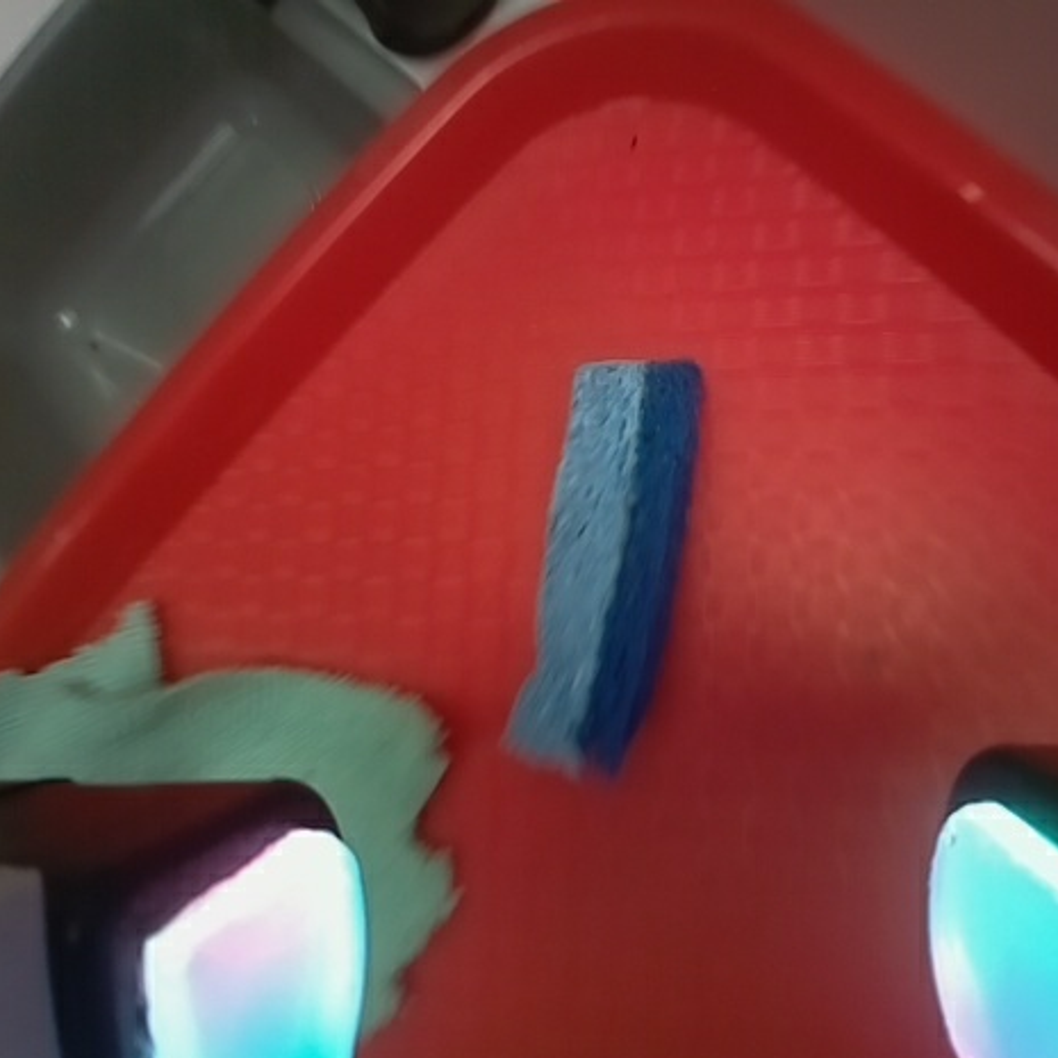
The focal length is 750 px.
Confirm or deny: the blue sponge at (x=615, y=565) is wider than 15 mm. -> yep
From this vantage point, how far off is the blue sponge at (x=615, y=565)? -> 6.3 in
